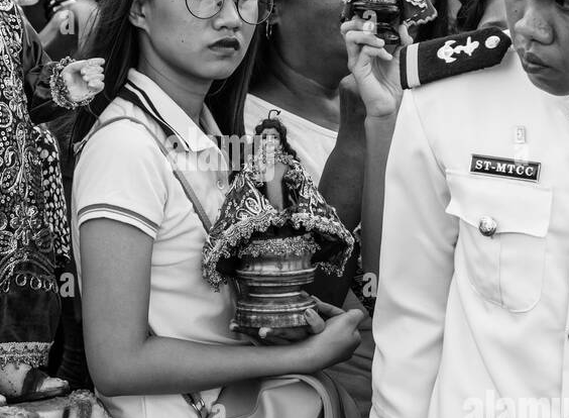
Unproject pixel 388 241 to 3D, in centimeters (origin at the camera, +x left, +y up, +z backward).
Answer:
(-17, -6, -227)

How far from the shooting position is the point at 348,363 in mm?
2730

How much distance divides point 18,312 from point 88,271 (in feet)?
0.65

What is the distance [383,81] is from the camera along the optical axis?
2.70 meters

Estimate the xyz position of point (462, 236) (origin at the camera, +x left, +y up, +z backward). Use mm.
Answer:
(-288, -45, -2192)

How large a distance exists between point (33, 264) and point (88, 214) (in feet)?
0.69

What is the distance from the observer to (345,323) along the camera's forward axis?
8.34 feet

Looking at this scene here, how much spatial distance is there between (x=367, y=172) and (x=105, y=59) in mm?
565

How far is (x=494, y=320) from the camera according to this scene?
2.15 meters

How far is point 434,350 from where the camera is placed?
2.24 metres

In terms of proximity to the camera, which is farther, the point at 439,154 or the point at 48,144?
the point at 48,144

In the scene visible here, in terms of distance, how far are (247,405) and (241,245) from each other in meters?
0.30

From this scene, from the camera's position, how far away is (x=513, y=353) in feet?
7.01

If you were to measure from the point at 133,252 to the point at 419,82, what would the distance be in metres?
0.59

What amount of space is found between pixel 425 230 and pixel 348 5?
651mm

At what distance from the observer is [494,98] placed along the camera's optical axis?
7.33 feet

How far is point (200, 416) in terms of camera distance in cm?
247

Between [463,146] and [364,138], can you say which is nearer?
[463,146]

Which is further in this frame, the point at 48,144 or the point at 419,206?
the point at 48,144

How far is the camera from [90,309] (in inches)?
94.3

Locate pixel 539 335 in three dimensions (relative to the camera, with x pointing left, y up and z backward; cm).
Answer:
(-40, -20, -213)
